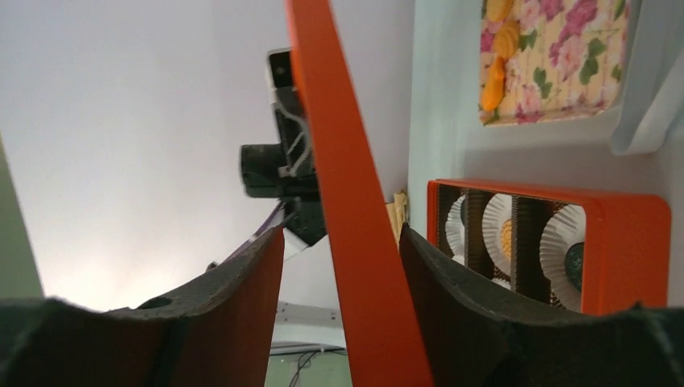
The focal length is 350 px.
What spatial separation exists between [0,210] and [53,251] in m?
0.252

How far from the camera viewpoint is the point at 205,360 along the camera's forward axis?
6.5 cm

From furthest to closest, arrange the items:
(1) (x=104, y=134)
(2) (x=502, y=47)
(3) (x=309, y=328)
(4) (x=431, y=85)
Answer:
(1) (x=104, y=134)
(4) (x=431, y=85)
(3) (x=309, y=328)
(2) (x=502, y=47)

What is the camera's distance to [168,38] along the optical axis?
75.6 cm

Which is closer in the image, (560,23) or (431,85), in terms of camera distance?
(560,23)

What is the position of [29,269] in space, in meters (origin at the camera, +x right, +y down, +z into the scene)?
(-0.899, 0.217, 0.980)

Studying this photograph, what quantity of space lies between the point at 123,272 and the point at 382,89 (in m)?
0.799

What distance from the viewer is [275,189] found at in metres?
0.466

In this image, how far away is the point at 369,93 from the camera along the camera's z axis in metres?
0.845

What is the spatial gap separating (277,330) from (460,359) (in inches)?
22.65

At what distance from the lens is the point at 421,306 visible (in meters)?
0.107

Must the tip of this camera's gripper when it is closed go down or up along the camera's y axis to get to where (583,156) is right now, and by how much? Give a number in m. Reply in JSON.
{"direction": "up", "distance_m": 0.050}

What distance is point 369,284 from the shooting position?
95 millimetres

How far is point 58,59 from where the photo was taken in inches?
29.08

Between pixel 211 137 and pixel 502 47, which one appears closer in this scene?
pixel 502 47

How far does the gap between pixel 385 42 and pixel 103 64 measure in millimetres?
631

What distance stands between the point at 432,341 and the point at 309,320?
0.551 meters

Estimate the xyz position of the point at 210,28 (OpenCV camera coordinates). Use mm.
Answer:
(-298, -365, 762)

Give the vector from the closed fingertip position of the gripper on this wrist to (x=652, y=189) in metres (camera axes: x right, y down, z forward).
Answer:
(0.221, -0.020, 0.096)

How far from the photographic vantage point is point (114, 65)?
0.756 meters

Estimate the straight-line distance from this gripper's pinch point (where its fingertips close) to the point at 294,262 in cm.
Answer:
82.0

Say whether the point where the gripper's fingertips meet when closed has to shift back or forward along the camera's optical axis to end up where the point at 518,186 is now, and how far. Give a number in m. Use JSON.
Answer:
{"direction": "forward", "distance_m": 0.176}

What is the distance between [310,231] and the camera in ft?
1.584

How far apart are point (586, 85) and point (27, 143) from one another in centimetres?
104.0

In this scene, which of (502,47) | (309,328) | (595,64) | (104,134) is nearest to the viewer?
(595,64)

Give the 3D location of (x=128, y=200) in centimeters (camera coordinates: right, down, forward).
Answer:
(-52.3, 1.6, 83.5)

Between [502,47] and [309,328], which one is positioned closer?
[502,47]
